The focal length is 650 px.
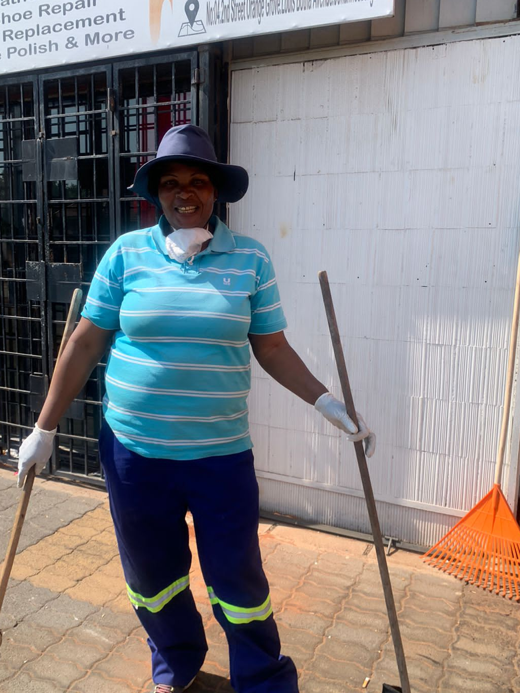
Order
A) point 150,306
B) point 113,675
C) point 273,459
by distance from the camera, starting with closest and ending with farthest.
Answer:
point 150,306 → point 113,675 → point 273,459

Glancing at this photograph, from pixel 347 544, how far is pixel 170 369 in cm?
217

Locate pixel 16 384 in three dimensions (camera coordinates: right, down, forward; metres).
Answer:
(-1.92, 0.30, 5.06)

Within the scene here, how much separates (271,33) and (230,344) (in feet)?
7.32

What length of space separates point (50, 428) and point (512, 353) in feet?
7.54

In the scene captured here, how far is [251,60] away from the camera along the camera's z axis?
155 inches

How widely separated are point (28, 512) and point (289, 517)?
1729 mm

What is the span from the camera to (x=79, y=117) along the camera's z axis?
14.8ft

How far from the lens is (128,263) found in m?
2.30

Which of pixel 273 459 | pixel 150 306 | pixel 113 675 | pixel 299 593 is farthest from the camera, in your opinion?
pixel 273 459

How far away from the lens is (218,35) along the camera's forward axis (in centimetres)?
370

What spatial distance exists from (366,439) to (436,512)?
160cm

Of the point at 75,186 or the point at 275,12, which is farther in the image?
the point at 75,186

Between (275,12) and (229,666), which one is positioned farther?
(275,12)

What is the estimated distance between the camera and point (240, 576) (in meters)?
2.36

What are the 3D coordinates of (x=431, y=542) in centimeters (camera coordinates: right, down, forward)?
(100, 114, 383)

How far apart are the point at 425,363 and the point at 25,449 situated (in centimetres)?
223

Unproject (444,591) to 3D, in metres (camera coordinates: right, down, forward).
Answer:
(0.97, 1.29, 3.45)

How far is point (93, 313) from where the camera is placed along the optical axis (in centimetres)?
235

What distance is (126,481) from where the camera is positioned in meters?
2.35

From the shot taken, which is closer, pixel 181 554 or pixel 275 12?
pixel 181 554

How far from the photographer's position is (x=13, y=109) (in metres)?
4.83

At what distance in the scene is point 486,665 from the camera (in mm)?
2882
